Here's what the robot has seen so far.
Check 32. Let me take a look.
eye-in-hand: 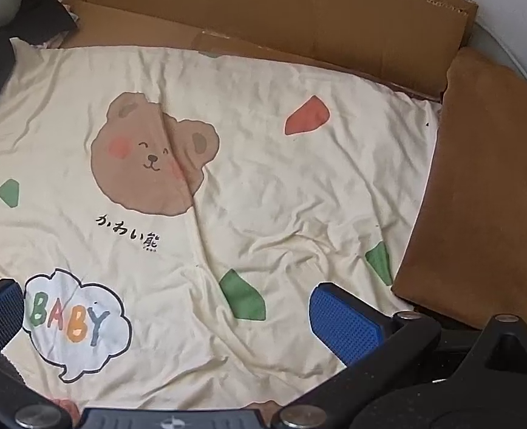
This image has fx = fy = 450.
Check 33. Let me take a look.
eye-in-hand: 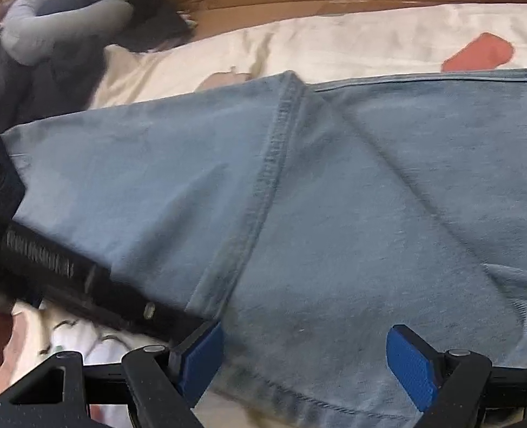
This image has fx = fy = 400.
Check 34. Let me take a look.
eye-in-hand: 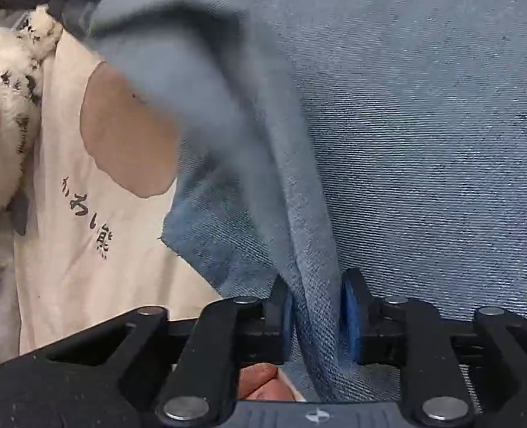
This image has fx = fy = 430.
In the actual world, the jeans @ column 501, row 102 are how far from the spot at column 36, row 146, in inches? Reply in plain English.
approx 18.3 inches
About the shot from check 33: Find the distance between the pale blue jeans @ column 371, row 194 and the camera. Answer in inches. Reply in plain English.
10.6 inches from the camera.
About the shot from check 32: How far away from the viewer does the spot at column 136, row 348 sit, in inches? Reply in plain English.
21.8 inches, roughly.
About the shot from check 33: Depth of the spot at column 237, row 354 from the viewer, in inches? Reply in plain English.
Its depth is about 9.8 inches.
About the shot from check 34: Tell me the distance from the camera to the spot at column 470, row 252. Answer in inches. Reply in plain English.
Roughly 6.5 inches from the viewpoint.
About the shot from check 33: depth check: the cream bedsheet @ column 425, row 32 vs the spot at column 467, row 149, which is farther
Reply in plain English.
The cream bedsheet @ column 425, row 32 is farther.
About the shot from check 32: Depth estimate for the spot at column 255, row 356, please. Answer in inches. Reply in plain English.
Its depth is about 21.5 inches.
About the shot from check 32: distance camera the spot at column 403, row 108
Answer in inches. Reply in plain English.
The spot at column 403, row 108 sits about 26.3 inches away.
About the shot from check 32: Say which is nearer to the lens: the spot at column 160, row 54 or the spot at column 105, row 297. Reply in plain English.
Going with the spot at column 105, row 297.
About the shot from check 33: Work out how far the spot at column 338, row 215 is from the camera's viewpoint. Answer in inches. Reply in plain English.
10.7 inches.
